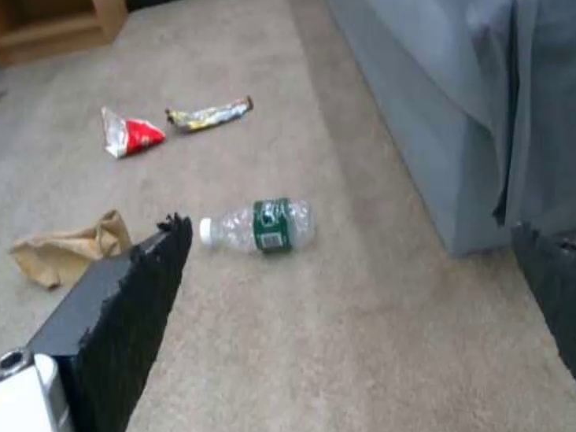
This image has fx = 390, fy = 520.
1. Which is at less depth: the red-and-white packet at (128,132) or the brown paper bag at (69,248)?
the brown paper bag
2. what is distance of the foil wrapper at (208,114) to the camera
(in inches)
around 37.0 in
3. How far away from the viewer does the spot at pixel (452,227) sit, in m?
around 0.512 m
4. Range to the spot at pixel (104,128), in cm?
around 92.9 cm
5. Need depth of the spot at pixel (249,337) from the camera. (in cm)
around 51.6 cm
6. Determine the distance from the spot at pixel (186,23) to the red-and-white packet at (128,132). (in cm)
around 73.5 cm
